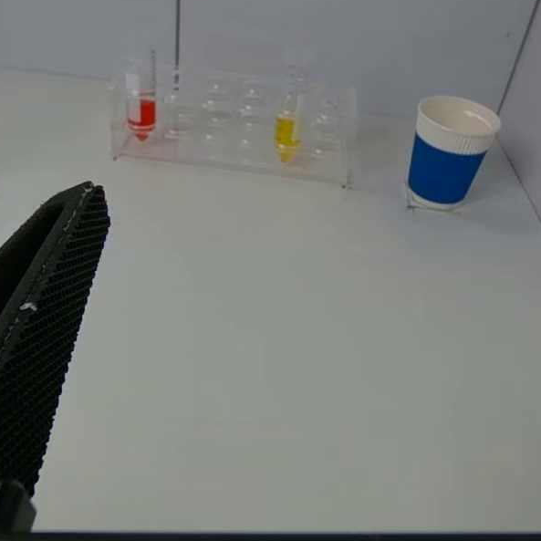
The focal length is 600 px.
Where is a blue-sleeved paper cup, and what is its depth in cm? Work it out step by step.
Pixel: (457, 124)
Opposite edges: (445, 209), (461, 99)
Size in pixels = √((461 − 445)² + (209 − 99)²) = 111 px
Physical size ≈ 10.8 cm
Depth = focal length × physical size ÷ size in pixels = 600 × 10.8 ÷ 111 = 58.4 cm
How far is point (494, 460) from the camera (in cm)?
35.8
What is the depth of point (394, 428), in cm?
36.8
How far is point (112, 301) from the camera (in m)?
0.426
